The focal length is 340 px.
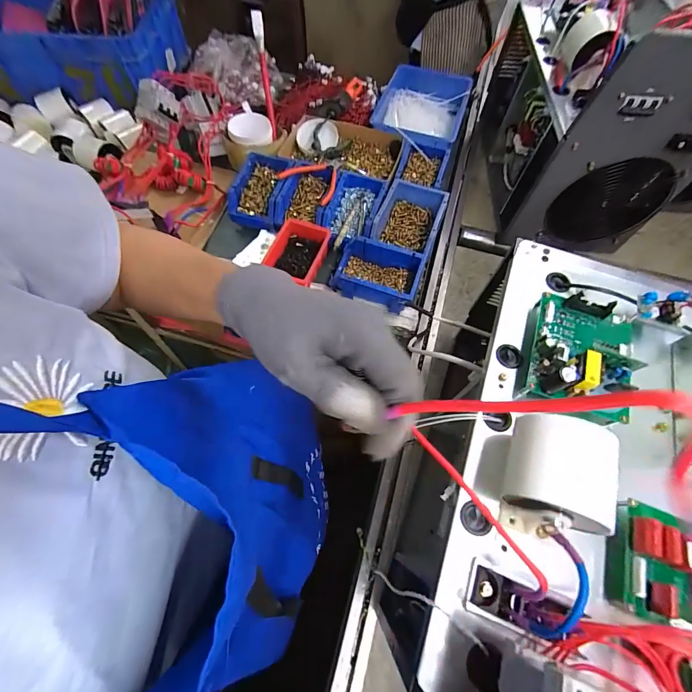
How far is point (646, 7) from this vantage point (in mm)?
701

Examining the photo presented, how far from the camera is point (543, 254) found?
45.0 cm

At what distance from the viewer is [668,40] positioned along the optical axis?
434mm

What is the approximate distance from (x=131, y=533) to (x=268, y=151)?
0.794 m

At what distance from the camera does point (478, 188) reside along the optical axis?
95.9cm

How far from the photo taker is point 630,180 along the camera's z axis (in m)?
0.613

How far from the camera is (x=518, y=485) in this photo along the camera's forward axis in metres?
0.271

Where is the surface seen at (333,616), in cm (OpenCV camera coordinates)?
(-2.8, 62.6, 78.9)

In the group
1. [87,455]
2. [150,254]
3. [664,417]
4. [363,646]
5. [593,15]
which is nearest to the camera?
[87,455]

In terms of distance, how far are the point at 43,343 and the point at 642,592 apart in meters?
0.443

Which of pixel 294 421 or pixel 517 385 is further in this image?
pixel 294 421

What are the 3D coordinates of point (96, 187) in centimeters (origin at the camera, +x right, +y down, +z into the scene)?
(-19.1, -12.1, 26.0)

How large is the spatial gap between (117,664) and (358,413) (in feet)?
0.601

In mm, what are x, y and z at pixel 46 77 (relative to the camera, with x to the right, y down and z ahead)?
(-793, -710, 901)

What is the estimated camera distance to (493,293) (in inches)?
21.77

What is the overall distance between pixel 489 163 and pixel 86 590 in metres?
1.081

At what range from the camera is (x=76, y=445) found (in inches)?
6.73

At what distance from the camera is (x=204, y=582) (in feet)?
0.914

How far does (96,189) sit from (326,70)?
1027 millimetres

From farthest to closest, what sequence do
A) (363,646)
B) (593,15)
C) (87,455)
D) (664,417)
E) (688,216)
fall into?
(688,216), (593,15), (363,646), (664,417), (87,455)

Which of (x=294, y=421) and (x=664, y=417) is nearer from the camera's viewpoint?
(x=664, y=417)

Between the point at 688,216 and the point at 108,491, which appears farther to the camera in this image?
the point at 688,216

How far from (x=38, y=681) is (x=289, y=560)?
301 millimetres
